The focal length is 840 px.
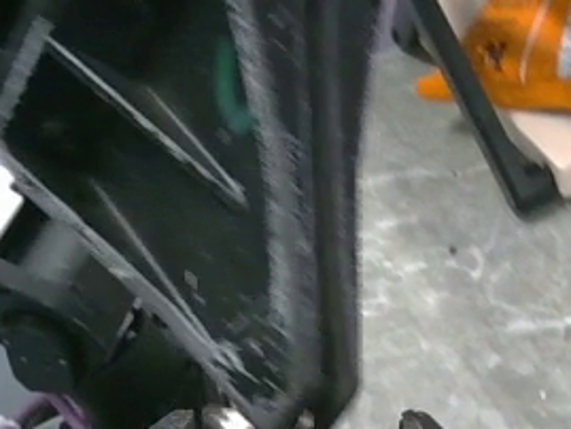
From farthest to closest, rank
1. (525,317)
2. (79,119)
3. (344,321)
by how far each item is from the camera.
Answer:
1. (525,317)
2. (79,119)
3. (344,321)

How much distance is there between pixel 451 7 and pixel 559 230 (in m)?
0.224

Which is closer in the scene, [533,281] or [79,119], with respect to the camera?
[79,119]

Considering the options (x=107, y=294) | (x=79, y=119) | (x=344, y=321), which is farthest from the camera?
(x=107, y=294)

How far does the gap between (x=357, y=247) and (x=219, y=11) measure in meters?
0.047

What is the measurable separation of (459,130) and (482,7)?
96mm

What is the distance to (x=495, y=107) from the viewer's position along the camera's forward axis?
20.73 inches

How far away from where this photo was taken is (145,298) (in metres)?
0.147

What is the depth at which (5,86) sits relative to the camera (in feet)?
0.522

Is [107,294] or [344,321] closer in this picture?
[344,321]

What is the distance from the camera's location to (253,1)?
13.3cm

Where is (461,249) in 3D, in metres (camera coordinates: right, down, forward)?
(0.104, 0.021, 0.492)

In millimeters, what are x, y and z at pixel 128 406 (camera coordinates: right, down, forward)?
(-85, 104, 448)

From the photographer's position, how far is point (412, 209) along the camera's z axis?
533mm

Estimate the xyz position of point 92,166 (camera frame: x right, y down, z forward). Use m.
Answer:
(-0.037, -0.009, 0.163)

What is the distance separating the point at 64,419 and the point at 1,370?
137 mm

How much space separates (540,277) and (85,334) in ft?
0.799

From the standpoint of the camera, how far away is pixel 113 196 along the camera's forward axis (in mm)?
160

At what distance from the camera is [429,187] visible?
0.542 m

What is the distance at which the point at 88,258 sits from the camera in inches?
15.54

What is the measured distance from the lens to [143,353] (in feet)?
1.459

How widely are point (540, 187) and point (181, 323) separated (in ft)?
1.239

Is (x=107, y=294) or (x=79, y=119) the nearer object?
(x=79, y=119)
